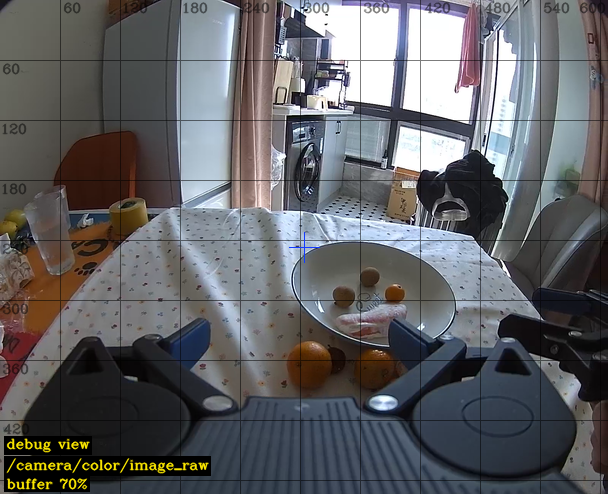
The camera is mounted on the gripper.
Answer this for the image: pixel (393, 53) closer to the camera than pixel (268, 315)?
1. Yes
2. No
2
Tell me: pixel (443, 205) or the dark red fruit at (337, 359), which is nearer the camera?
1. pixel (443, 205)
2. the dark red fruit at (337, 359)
2
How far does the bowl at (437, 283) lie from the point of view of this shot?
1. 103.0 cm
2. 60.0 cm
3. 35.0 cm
3
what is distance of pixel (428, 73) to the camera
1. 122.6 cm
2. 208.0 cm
2
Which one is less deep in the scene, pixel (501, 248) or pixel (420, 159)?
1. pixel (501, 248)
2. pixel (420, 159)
1
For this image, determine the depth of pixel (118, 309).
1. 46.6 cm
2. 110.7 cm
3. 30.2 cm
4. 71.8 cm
3
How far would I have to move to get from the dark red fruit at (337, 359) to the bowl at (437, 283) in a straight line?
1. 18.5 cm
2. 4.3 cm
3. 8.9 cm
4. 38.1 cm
1
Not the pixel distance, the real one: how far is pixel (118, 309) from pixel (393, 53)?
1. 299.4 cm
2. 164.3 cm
1
